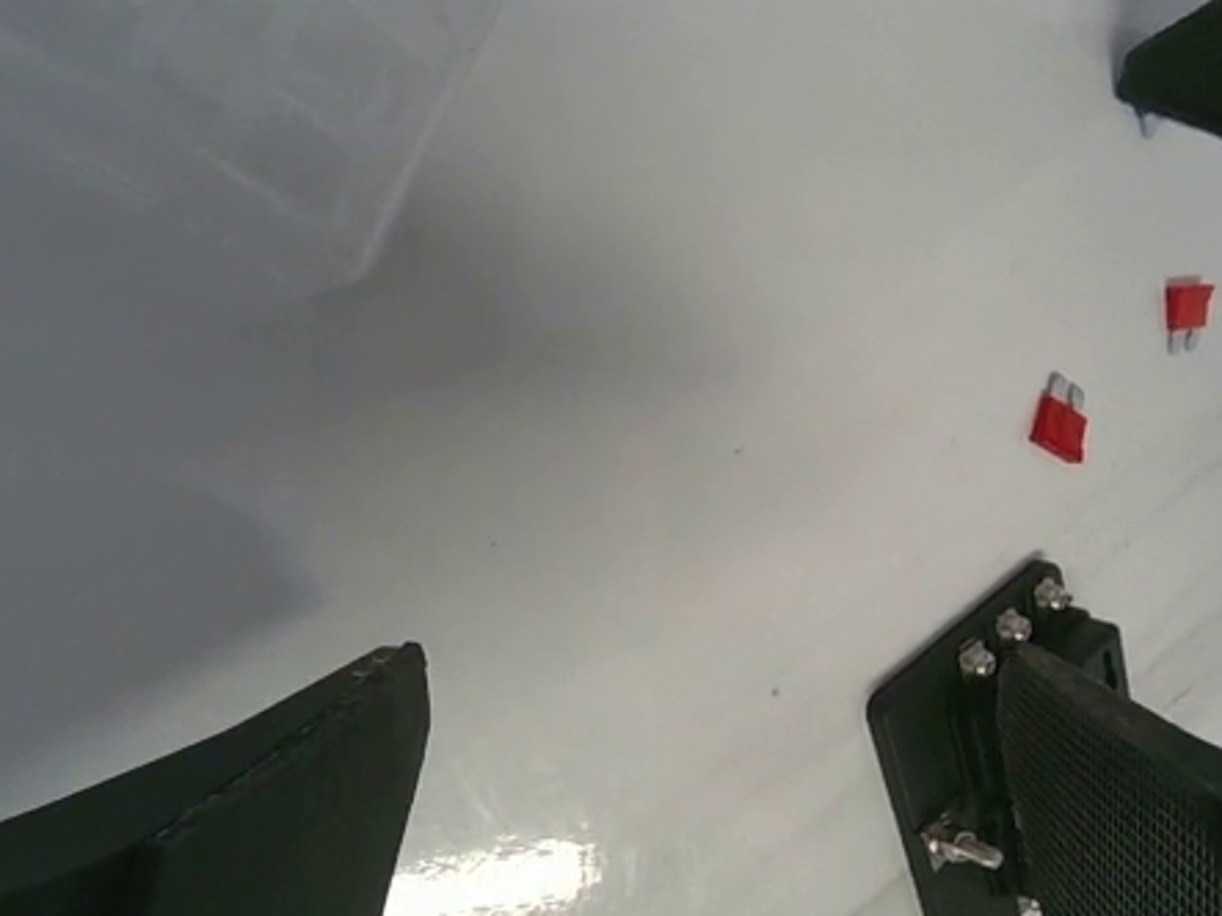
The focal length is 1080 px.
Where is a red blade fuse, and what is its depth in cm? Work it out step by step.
Pixel: (1187, 296)
Edge pixels: (1190, 280), (1190, 349)
Span in pixels = 349 - 280 = 69 px
Physical span ≈ 2.0 cm
Depth = focal length · physical span / span in pixels = 1080 · 2.0 / 69 = 31.3 cm
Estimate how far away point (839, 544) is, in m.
0.23
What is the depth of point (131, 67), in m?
0.14
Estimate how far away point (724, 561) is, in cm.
21.1
